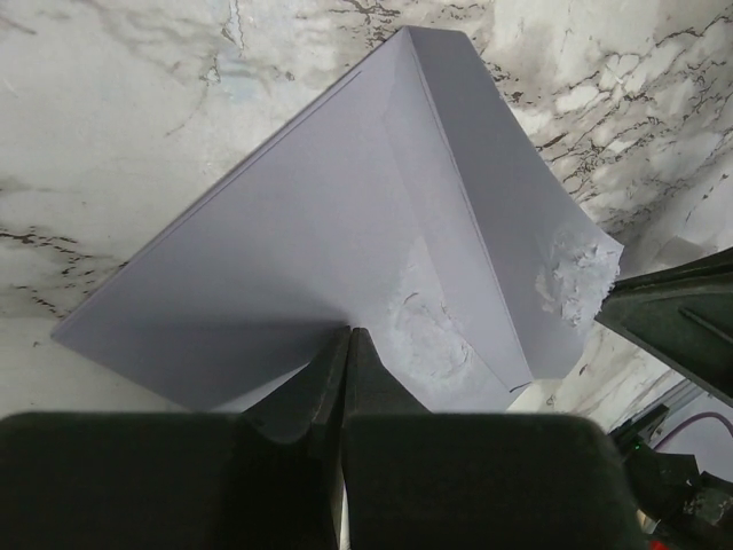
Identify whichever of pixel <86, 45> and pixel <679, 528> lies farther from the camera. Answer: pixel <679, 528>
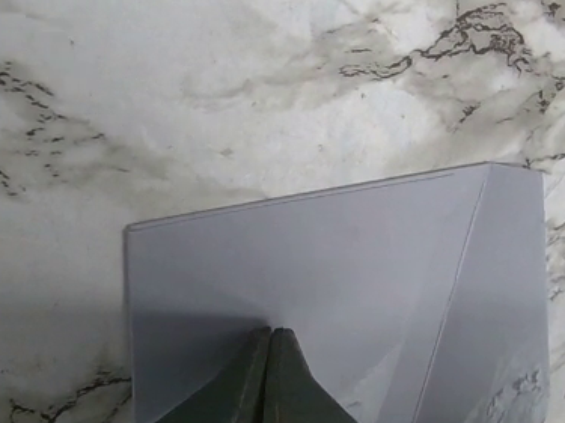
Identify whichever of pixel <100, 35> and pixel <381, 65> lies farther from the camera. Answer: pixel <381, 65>
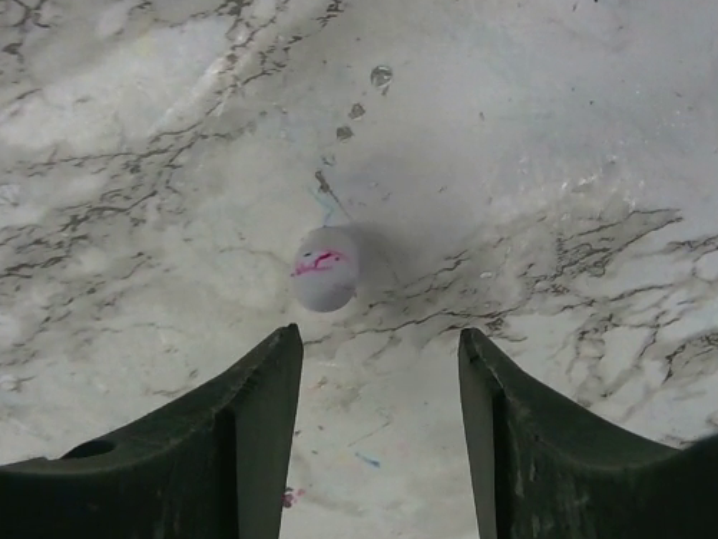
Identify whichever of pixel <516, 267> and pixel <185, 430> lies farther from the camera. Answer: pixel <516, 267>
